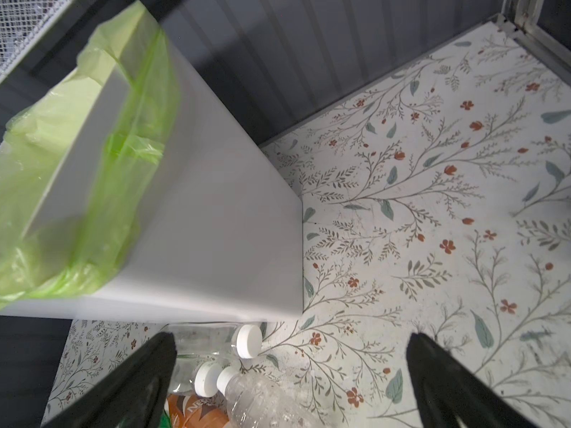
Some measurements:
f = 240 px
I'd like the distance from the camera to the spot at pixel (309, 108). No need to be exact. Answer in a sentence.
It's about 0.53 meters away.

I'd like the distance from the camera to the spot at pixel (470, 21). No need to be exact. Answer in a sentence.
It's about 0.42 meters away.

I'd like the distance from the camera to the spot at pixel (390, 176). No need to be exact. Answer in a sentence.
It's about 0.37 meters away.

I'd like the distance from the camera to the spot at pixel (362, 17). No need to be exact. Answer in a sentence.
It's about 0.39 meters away.

